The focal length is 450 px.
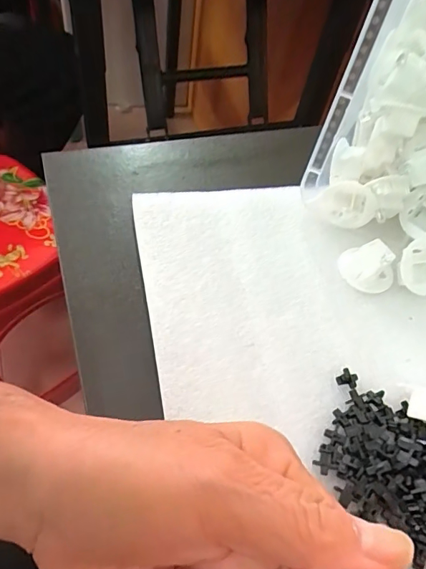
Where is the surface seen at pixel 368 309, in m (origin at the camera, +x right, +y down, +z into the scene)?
(0.089, 0.015, 0.263)

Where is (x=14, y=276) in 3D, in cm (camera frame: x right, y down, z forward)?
(-27.7, -1.0, 62.9)

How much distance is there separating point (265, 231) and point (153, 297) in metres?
0.084

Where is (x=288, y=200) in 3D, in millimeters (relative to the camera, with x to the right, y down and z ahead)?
(50, -55, 303)

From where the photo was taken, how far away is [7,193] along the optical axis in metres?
0.715

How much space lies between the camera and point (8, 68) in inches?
28.40

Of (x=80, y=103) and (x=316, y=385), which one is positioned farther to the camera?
(x=80, y=103)

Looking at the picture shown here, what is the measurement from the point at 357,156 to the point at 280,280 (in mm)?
91

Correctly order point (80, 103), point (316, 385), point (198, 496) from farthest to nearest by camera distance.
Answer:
point (80, 103)
point (316, 385)
point (198, 496)

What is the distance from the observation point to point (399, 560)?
4.96 inches

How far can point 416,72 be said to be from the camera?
0.260 meters

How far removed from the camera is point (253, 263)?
27.0 cm

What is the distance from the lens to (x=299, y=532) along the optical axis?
124mm

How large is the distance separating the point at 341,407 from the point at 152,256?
131 mm

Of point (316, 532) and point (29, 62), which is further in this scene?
point (29, 62)

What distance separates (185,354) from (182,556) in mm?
115

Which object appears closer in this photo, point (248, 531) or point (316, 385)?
point (248, 531)

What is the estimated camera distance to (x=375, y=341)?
0.821 ft

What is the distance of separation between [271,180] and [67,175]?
0.450ft

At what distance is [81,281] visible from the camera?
0.261m

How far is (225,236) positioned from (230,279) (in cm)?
3.2

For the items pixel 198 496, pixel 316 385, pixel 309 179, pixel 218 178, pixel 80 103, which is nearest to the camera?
pixel 198 496

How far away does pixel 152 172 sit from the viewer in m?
0.319
